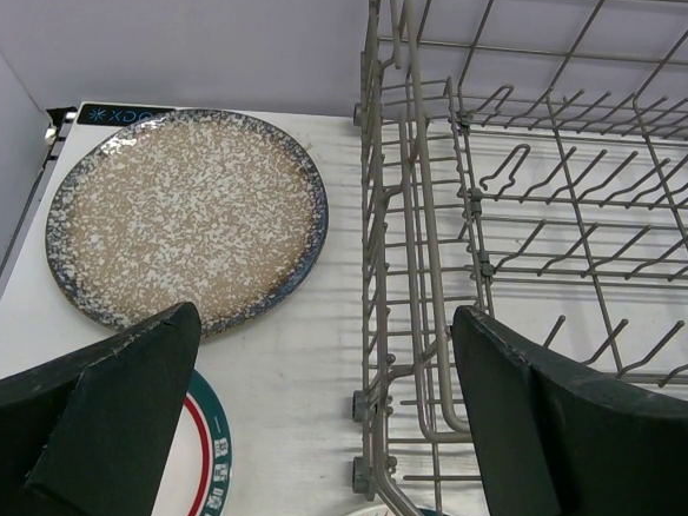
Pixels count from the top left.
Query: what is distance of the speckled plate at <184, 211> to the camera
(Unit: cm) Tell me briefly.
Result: 47.3 centimetres or so.
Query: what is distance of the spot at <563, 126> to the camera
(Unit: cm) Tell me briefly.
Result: 56.9 centimetres or so.
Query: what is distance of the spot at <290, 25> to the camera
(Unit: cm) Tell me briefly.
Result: 47.1 centimetres or so.
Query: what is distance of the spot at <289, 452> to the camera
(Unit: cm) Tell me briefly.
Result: 37.5 centimetres or so.
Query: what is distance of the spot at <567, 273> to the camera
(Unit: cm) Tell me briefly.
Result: 47.2 centimetres or so.
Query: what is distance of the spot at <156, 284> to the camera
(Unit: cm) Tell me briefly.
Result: 43.1 centimetres or so.
